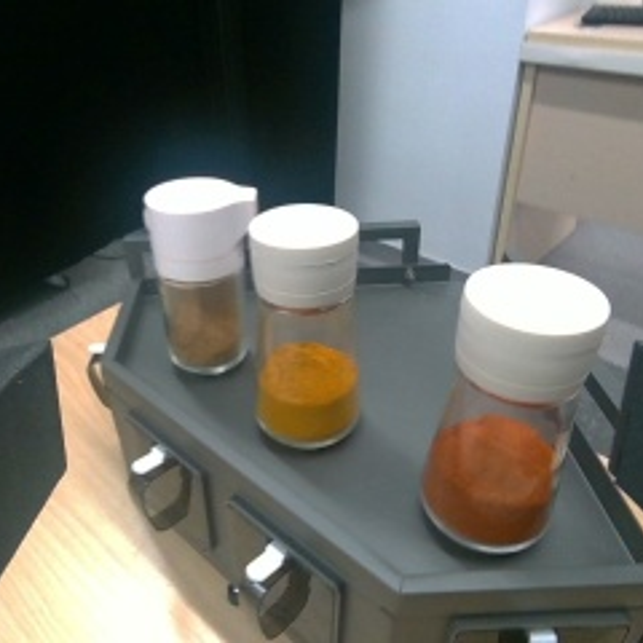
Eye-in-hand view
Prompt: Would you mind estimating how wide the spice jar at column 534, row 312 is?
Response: 5.2cm

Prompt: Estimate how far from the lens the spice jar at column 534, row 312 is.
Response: 24.5cm

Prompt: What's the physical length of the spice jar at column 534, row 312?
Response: 14.4cm

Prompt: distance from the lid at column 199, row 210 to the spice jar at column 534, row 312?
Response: 21.1cm

